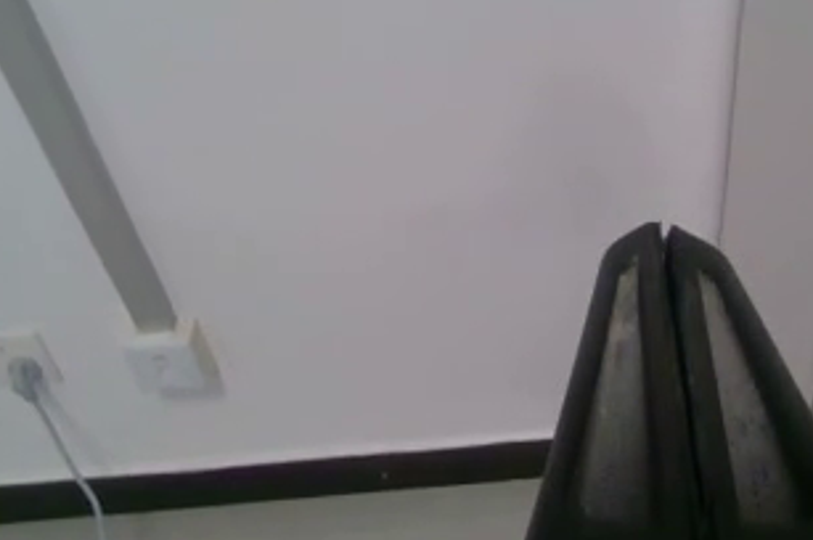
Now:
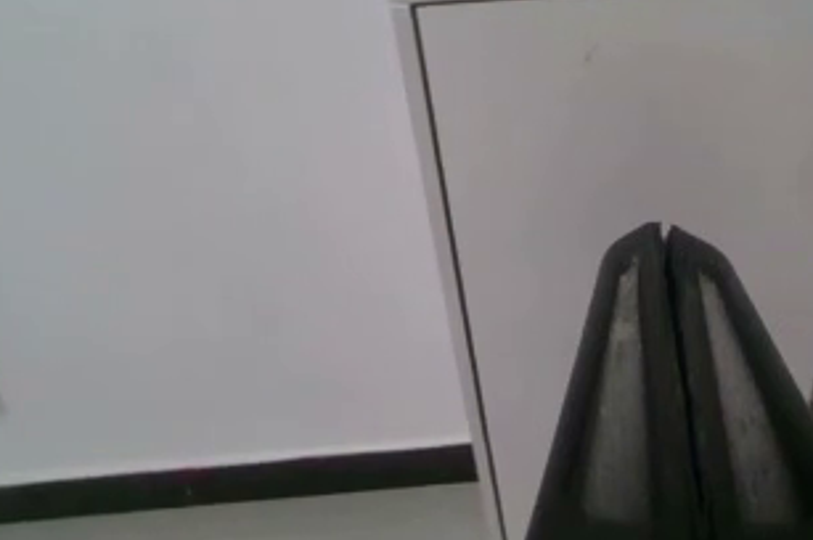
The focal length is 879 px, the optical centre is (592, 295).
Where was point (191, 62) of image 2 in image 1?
[483, 44]
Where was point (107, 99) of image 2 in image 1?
[393, 81]
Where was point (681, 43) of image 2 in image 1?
out of view
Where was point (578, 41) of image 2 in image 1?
out of view
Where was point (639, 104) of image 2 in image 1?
out of view
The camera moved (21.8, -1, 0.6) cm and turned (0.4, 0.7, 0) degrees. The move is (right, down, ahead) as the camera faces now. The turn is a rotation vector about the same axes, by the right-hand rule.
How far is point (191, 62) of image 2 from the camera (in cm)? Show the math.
Match in image 1: (483, 44)
Lens distortion: small
Corrected for the turn = (483, 44) rotated by (-0.4, -0.7, 0) degrees = (472, 50)
Shift in x = 472 - 191 = 281 px
Pixels from centre = 472 - 592 = -120 px
Depth = (focal length * move right - pixels from centre * move ahead) / shift = (879 * 21.8 - (-120) * 0.6) / 281 = (19162.2 - (-72)) / 281 = 19234.2 / 281 = 68.4 cm
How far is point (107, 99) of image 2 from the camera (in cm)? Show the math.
Match in image 1: (393, 81)
Lens distortion: small
Corrected for the turn = (393, 81) rotated by (-0.4, -0.7, 0) degrees = (382, 87)
Shift in x = 382 - 107 = 275 px
Pixels from centre = 382 - 592 = -210 px
Depth = (focal length * move right - pixels from centre * move ahead) / shift = (879 * 21.8 - (-210) * 0.6) / 275 = (19162.2 - (-126)) / 275 = 19288.2 / 275 = 70.1 cm
